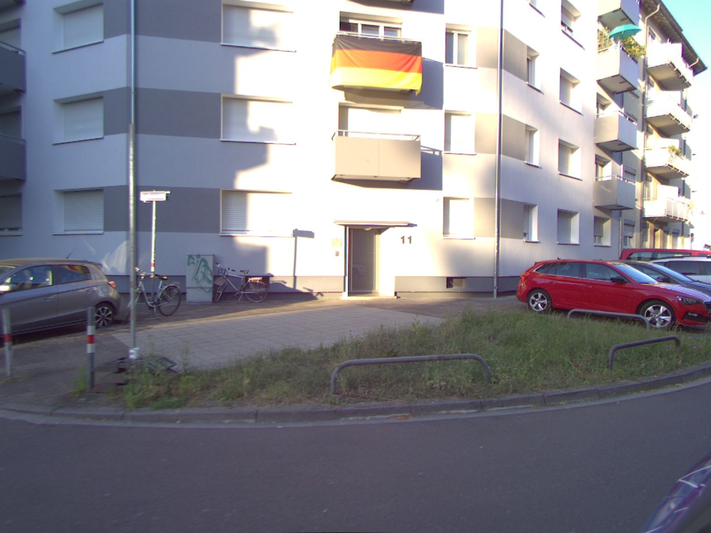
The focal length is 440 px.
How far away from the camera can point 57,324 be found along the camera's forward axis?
816 cm

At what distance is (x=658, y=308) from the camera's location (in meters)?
9.91

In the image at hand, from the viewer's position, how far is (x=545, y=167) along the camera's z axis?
680 inches

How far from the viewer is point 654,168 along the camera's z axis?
2718 centimetres

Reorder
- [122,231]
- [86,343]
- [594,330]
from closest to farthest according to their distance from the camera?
[86,343] → [594,330] → [122,231]

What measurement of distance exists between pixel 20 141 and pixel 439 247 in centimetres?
1483

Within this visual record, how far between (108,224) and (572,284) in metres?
13.1

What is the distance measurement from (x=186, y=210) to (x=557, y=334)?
412 inches

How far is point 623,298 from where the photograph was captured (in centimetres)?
1043

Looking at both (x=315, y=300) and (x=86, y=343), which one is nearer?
(x=86, y=343)

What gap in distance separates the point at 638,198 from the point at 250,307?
19520mm

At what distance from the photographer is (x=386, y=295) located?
14.5 meters

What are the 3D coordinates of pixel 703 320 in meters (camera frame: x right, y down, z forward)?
(7.28, 1.10, 9.55)

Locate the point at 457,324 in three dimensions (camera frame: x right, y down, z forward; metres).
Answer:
(2.00, 1.11, 8.81)

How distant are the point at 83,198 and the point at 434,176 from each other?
1141cm

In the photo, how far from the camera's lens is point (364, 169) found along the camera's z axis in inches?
519

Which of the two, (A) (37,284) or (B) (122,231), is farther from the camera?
(B) (122,231)

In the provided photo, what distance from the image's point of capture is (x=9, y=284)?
8.72m

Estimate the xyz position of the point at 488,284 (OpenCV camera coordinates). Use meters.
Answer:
(4.50, 0.59, 15.19)

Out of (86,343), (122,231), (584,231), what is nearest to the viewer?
(86,343)

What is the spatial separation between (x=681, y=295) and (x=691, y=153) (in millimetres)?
30424

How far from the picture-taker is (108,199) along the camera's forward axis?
12992mm

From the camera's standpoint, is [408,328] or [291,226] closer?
[408,328]
